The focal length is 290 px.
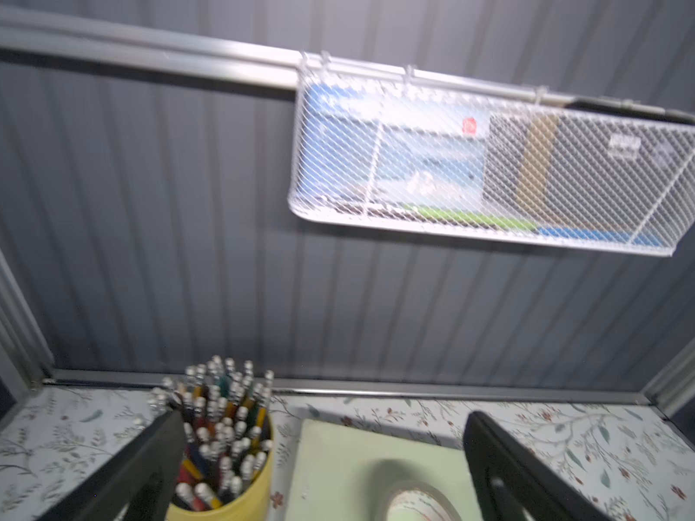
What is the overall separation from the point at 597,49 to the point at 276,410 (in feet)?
1.990

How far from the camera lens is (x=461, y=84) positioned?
0.318m

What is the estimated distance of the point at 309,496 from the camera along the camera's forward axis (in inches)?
13.91

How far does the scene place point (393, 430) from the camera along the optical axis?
19.28 inches

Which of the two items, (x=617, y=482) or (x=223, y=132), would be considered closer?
(x=223, y=132)

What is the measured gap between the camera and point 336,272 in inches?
17.61

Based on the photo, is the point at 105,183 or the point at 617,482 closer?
the point at 105,183

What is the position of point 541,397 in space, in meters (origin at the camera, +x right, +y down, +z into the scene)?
(0.375, 0.252, 0.608)

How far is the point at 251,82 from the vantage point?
289mm

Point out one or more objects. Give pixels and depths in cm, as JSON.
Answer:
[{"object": "yellow pencil cup", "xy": [221, 455], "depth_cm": 24.5}]

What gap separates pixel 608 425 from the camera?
0.575 meters

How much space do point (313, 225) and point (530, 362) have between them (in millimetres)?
501

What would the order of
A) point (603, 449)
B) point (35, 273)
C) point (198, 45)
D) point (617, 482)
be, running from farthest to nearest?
point (603, 449) → point (617, 482) → point (35, 273) → point (198, 45)

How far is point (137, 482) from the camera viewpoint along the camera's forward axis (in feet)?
0.224

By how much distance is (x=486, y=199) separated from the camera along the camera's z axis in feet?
1.028

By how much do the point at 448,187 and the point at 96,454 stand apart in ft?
1.821

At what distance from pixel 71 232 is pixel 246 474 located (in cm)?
37.8

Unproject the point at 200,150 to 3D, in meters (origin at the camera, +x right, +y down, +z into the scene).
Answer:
(-0.178, -0.124, 0.336)
